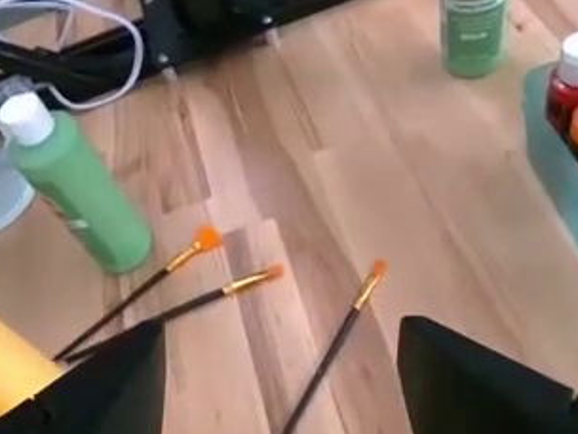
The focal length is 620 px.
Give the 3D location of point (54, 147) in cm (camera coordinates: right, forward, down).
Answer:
(-14.8, 37.8, -4.4)

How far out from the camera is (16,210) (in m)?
0.542

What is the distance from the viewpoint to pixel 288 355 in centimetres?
41.4

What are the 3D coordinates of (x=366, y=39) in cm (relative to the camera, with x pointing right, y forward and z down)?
(7.0, 58.0, -16.3)

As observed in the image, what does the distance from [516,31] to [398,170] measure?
174 millimetres

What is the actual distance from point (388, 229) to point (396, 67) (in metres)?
0.169

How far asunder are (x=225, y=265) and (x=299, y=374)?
0.106 meters

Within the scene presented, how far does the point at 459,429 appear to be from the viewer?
85mm

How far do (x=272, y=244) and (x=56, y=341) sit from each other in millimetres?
182

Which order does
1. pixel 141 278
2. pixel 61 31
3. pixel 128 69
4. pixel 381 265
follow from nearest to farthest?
pixel 381 265, pixel 141 278, pixel 128 69, pixel 61 31

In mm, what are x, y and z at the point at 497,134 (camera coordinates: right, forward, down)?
(157, 486, -63)

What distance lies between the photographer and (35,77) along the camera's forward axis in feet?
1.910

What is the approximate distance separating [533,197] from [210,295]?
0.785 feet

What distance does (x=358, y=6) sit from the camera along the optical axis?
60.9cm

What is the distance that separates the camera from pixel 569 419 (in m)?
0.070

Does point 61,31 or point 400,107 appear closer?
point 400,107

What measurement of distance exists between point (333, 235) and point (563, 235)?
0.505 feet

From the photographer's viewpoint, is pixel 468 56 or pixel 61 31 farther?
pixel 61 31

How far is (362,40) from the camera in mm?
580

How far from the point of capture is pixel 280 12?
23.99 inches

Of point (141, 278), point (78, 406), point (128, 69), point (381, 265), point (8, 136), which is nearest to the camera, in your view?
point (78, 406)

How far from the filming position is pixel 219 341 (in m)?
0.430
